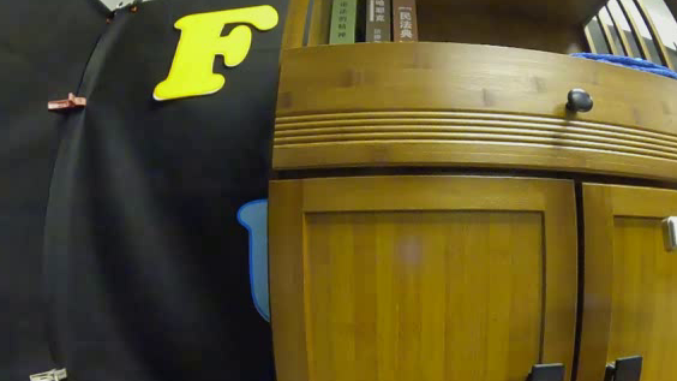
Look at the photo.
distance from camera to the shoe cabinet at pixel <514, 132>?
[A] 33.1 centimeters [B] 15.9 centimeters
[A] 33.1 centimeters

distance from camera to the spot at <535, 164>?
[A] 32.1 centimeters [B] 108.2 centimeters [C] 58.9 centimeters
[A] 32.1 centimeters

distance from camera to the round knob at pixel <579, 100>?
[A] 30.7 centimeters [B] 7.7 centimeters [C] 15.4 centimeters [D] 3.9 centimeters
[A] 30.7 centimeters

distance from camera to the spot at <70, 308>?
[A] 35.2 centimeters [B] 8.2 centimeters [C] 73.1 centimeters [D] 17.0 centimeters
[C] 73.1 centimeters

